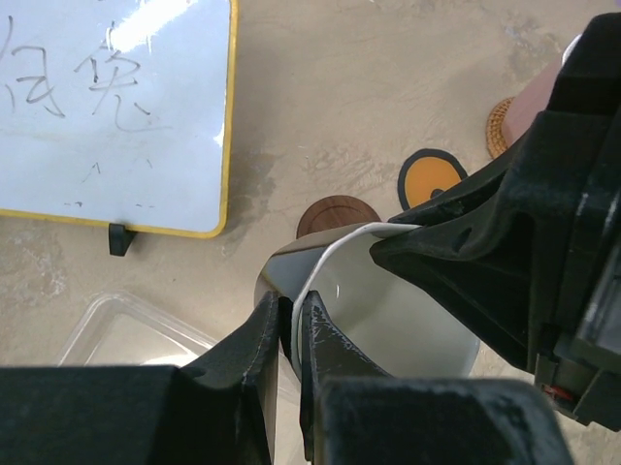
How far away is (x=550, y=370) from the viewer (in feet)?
0.335

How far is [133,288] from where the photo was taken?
0.358 metres

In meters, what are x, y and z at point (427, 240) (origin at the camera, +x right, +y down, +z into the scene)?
(0.038, 0.002, 0.129)

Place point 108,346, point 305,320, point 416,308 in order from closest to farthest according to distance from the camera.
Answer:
point 305,320 < point 416,308 < point 108,346

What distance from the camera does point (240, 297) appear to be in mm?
364

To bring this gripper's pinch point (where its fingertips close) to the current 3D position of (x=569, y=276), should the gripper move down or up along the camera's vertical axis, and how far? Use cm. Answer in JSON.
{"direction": "up", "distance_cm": 1.7}

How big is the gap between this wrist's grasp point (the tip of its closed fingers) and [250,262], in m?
0.230

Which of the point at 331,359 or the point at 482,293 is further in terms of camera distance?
the point at 482,293

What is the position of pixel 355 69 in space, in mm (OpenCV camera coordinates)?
(45, -188, 425)

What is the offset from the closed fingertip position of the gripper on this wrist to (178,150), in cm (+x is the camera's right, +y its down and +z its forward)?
(-10.8, -9.7, 17.1)

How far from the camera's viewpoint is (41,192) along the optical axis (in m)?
0.329

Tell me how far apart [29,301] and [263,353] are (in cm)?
36.8

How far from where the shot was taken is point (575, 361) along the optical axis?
89 mm

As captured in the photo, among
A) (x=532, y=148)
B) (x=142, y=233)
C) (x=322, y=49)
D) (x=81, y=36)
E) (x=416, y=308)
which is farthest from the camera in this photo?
(x=322, y=49)

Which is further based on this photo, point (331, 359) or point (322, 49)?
point (322, 49)

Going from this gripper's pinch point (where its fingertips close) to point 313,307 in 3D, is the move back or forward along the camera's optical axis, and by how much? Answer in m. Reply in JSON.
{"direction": "back", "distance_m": 0.027}

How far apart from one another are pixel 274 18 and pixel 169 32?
182 millimetres

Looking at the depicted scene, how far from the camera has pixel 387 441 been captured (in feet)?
0.098

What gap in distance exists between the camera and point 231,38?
0.288 m

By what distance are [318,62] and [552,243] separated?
407 millimetres

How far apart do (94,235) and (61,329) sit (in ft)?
0.299

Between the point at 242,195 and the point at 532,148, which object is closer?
the point at 532,148

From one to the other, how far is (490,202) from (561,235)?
41mm

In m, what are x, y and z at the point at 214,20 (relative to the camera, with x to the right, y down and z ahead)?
(-0.076, -0.163, 0.284)

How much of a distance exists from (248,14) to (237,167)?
7.34 inches

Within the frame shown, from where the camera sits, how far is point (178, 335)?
0.351 m

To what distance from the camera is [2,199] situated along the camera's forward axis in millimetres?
330
